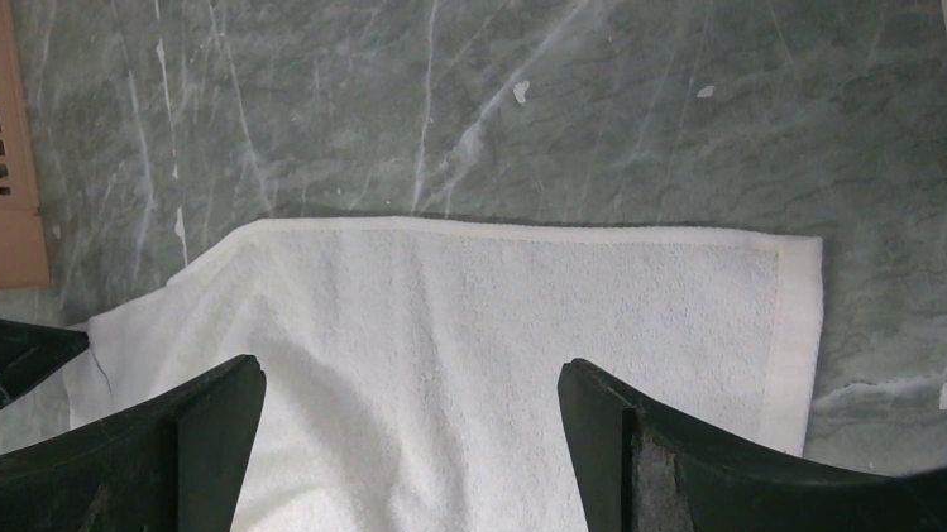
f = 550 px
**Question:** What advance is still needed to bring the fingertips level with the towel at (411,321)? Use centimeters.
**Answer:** 9.7

